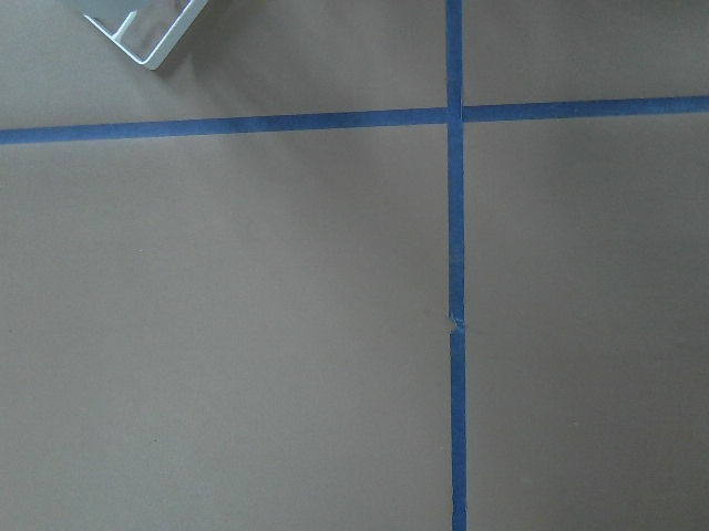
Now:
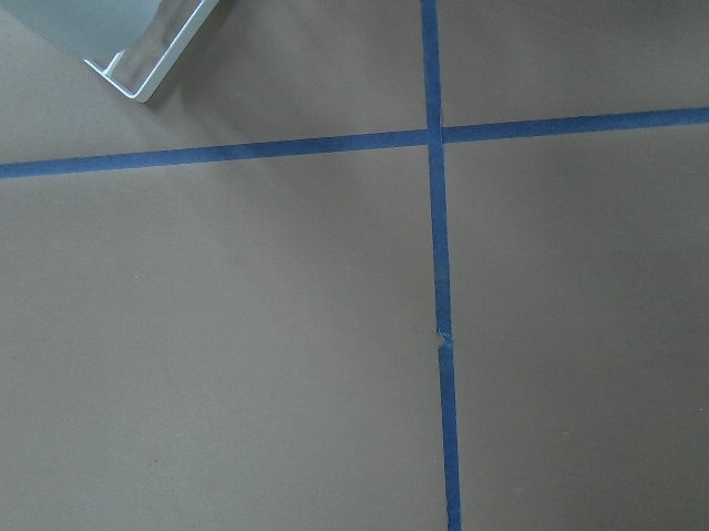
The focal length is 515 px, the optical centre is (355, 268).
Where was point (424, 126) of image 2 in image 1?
[444, 104]
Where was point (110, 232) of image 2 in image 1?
[114, 204]
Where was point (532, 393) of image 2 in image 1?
[543, 381]
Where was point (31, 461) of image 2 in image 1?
[26, 439]
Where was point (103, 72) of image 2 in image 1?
[112, 36]
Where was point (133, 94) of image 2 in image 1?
[143, 60]
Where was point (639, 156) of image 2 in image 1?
[663, 142]
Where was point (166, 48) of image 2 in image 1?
[179, 13]
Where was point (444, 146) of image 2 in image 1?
[464, 126]
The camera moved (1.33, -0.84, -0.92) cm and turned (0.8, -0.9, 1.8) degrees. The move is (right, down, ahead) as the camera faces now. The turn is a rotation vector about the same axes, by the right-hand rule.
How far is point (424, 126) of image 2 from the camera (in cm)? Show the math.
Same point in image 1: (444, 104)
Lens distortion: small
With the camera's turn undone = (444, 104) rotated by (-0.8, 0.9, -1.8) degrees = (447, 109)
Shift in x = 447 - 424 = 23 px
Pixels from centre = 447 - 355 = 92 px
Depth = (focal length × move right - pixels from centre × move ahead) / shift = (515 × 1.33 - 92 × (-0.92)) / 23 = (684.95 - (-84.64)) / 23 = 769.59 / 23 = 33.5 cm
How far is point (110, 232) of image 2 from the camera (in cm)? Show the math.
Same point in image 1: (114, 204)
Lens distortion: small
With the camera's turn undone = (114, 204) rotated by (-0.8, 0.9, -1.8) degrees = (122, 219)
Shift in y = 219 - 232 = -13 px
Pixels from centre = 219 - 268 = -49 px
Depth = (focal length × move down - pixels from centre × move ahead) / shift = (515 × (-0.84) - (-49) × (-0.92)) / (-13) = (-432.6 - 45.08) / (-13) = -477.68 / (-13) = 36.7 cm
